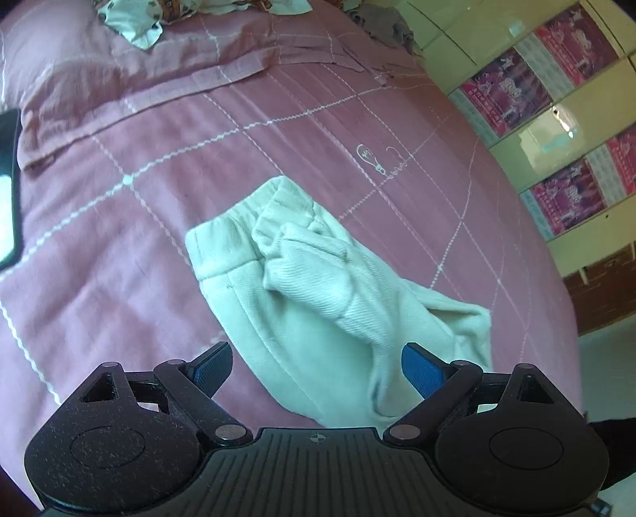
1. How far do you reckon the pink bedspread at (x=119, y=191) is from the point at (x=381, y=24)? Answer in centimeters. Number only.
101.4
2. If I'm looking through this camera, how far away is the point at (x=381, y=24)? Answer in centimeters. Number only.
71.7
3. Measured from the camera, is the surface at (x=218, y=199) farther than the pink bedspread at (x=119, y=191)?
Yes
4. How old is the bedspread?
The photo doesn't show how old the bedspread is.
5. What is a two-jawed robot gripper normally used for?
Grasping and moving objects
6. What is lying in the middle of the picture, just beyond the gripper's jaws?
A crumpled pale mint-green cloth
